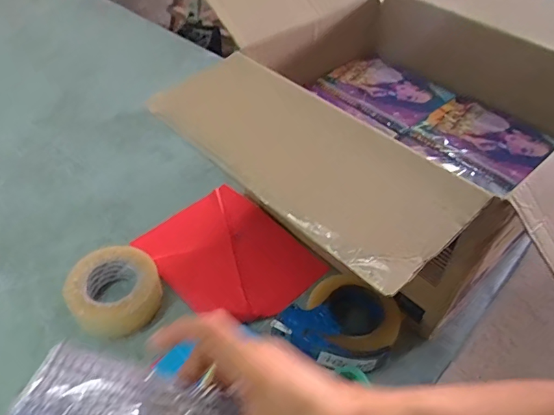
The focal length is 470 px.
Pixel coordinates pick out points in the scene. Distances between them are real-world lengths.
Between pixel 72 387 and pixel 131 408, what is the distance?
0.038 meters

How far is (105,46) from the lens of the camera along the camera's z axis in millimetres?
1355

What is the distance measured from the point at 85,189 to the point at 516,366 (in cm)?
167.1

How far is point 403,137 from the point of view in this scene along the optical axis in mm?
766

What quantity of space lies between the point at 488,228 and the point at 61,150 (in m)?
0.850

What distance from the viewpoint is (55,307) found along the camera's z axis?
28.53 inches

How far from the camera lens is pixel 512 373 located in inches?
69.86

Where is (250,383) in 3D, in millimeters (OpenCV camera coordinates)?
(-16, 111, 296)

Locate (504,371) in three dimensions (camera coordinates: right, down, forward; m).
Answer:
(0.835, 0.604, 1.727)

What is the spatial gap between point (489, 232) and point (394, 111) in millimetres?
313

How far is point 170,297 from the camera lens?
74.8 centimetres

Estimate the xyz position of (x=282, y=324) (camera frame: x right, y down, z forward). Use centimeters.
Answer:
(0.8, 16.1, 64.6)

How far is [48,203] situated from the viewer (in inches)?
35.39

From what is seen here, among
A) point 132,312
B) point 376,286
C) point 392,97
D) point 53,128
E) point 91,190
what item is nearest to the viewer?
point 376,286

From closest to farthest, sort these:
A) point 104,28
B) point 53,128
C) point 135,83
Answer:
point 53,128
point 135,83
point 104,28

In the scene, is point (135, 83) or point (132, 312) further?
point (135, 83)

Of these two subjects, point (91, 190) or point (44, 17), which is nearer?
point (91, 190)

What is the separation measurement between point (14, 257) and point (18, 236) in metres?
0.050

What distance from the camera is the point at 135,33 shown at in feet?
4.627

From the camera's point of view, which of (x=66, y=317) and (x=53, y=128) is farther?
(x=53, y=128)

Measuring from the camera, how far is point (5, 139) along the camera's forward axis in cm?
103.5

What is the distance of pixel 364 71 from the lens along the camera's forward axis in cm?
90.2

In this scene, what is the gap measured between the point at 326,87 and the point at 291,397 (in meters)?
0.663
